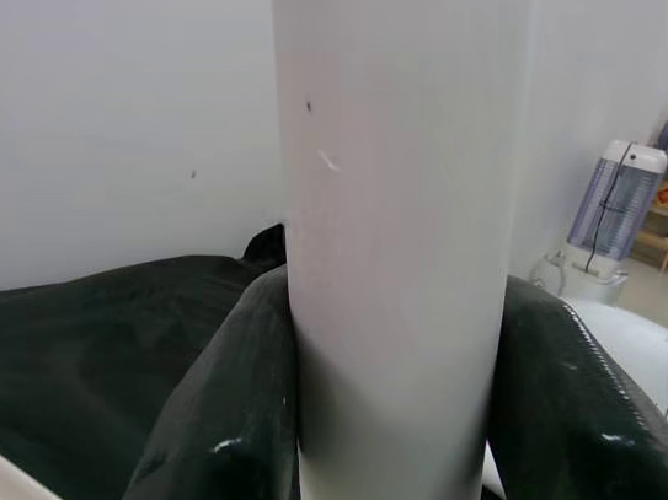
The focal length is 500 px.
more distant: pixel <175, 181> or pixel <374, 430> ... pixel <175, 181>
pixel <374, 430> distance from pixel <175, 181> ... 22.1 in
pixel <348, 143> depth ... 2.5 in
